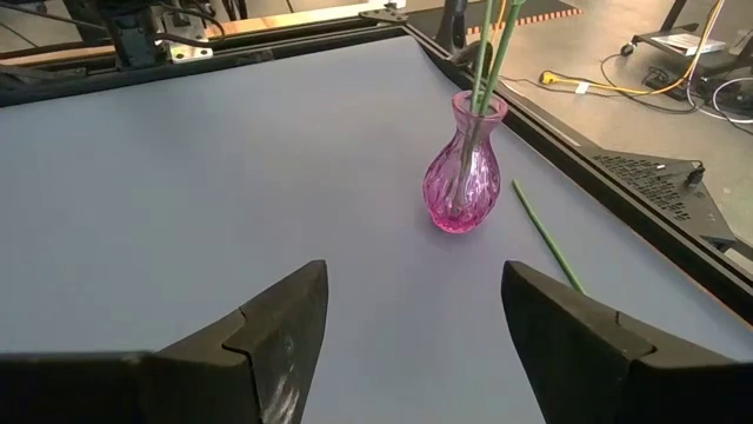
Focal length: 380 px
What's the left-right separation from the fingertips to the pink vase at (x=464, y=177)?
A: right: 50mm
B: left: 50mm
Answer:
A
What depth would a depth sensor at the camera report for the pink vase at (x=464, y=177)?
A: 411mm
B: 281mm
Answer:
B
